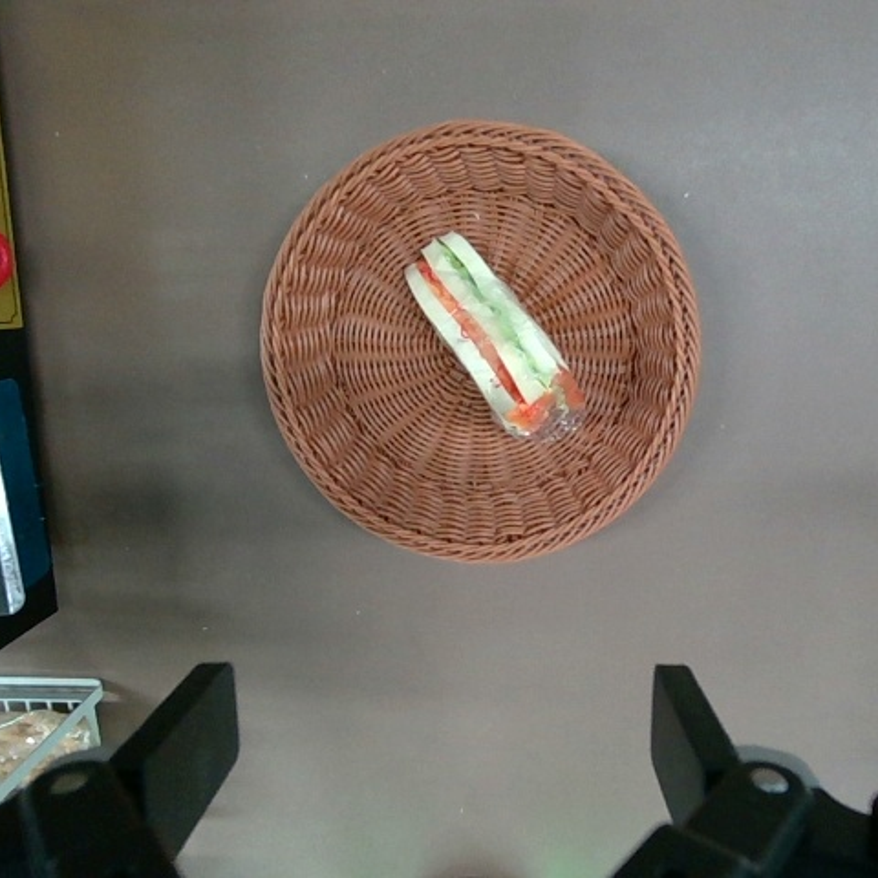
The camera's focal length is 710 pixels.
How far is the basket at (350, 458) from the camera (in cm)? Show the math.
True span: about 29.1 cm
Edge pixels: (260, 341), (699, 341)
Apparent span = 699 - 260 = 439 px
Distance from the camera = focal length * true span / apparent span = 710 * 29.1 / 439 = 47.1 cm
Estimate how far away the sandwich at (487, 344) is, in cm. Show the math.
True span: about 4.9 cm
Edge pixels: (461, 362), (529, 316)
Apparent span = sqrt((529 - 461)^2 + (362 - 316)^2) = 82 px
Distance from the camera = focal length * true span / apparent span = 710 * 4.9 / 82 = 42.4 cm
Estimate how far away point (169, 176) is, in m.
0.50
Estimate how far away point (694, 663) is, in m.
0.58
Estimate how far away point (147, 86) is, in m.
0.49
